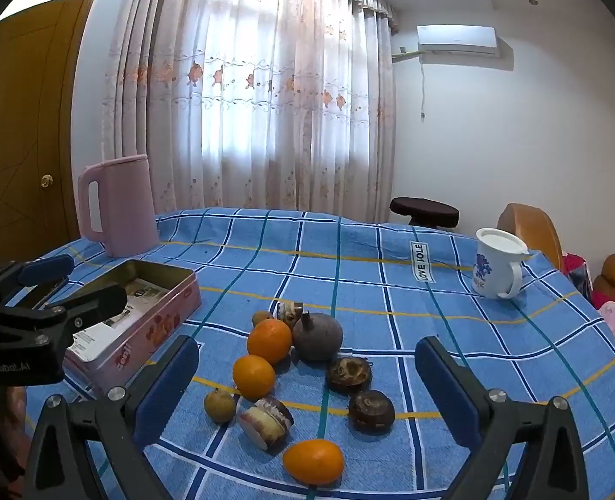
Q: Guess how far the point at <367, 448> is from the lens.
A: about 6.0 inches
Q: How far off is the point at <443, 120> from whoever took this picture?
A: about 80.2 inches
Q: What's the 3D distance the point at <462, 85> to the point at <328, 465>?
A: about 109.3 inches
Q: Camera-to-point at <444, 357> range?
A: about 3.3 inches
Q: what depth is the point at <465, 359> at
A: about 9.1 inches
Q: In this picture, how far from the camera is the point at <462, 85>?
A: about 70.4 inches
